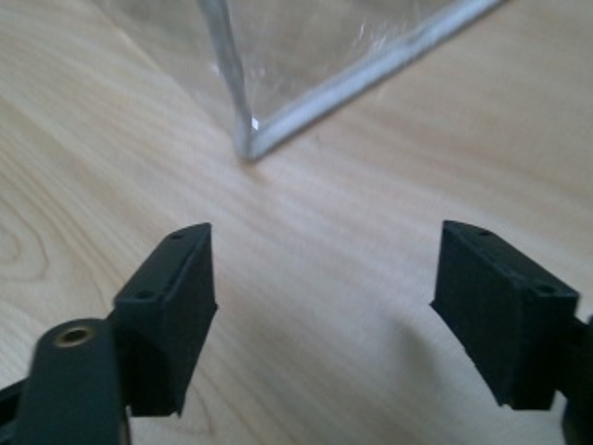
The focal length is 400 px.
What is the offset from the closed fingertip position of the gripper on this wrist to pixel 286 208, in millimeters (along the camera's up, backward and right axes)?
(11, -32, -12)

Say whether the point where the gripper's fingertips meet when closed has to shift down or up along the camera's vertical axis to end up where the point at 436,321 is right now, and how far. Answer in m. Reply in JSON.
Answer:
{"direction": "down", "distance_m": 0.023}

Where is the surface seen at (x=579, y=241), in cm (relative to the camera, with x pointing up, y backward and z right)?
(-0.6, -13.3, 9.3)

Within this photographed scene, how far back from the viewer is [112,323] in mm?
65

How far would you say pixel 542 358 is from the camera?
6.8 centimetres

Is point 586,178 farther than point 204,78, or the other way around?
point 204,78

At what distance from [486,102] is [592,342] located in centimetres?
13.3

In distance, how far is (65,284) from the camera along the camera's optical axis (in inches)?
5.16

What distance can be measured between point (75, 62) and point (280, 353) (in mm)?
177

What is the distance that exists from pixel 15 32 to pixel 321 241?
0.208m

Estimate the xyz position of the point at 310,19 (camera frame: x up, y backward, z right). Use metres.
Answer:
(0.105, -0.208, 0.007)

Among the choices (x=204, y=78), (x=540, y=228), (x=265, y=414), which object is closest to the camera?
(x=265, y=414)

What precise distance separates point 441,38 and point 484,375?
171 millimetres

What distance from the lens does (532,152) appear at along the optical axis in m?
0.154

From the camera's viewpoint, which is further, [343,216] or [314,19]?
[314,19]

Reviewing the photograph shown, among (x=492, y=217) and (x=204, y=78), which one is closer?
(x=492, y=217)

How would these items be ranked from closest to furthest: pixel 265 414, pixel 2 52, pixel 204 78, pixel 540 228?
pixel 265 414
pixel 540 228
pixel 204 78
pixel 2 52

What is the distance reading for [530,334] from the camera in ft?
0.219

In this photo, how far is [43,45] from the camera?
0.207 m

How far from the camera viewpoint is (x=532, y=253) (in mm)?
131

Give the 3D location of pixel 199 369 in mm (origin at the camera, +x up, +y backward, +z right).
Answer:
(-42, -115, -28)

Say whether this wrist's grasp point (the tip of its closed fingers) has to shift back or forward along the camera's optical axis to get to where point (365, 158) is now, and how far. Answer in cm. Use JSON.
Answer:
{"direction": "forward", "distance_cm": 4.4}

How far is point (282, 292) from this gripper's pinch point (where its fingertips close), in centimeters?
2.5

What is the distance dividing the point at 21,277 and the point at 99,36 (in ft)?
0.456

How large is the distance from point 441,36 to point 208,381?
0.608ft

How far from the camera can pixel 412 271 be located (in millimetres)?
129

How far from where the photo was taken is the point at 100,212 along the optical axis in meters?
0.146
